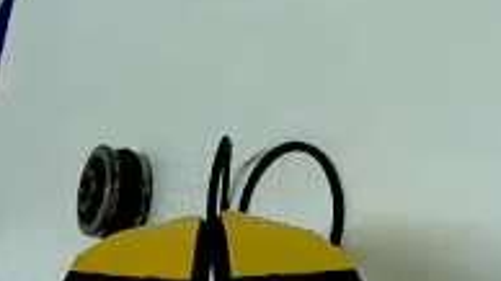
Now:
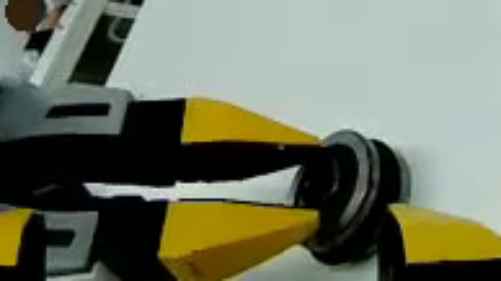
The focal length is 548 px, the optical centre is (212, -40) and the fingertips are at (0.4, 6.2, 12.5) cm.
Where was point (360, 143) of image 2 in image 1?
[107, 152]
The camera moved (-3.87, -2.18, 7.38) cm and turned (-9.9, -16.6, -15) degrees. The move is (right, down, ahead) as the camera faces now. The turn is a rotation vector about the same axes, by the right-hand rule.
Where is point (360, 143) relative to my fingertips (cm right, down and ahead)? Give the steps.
In image 1: (107, 152)
Lens distortion: too large to triangulate
Depth ~ 16.1 cm
Right of the camera ~ 4.7 cm
Down from the camera ~ 5.7 cm
Offset = (right, down, depth) - fingertips = (4.7, 5.7, 16.1) - (0.4, 6.2, 12.5) = (4.3, -0.5, 3.6) cm
Between the fingers? no
